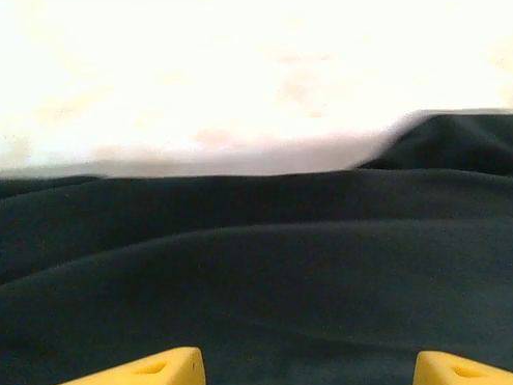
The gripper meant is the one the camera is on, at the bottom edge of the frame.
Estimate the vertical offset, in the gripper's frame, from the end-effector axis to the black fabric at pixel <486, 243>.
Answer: Down: 27 millimetres.
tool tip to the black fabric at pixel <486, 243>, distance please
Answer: 142 millimetres.
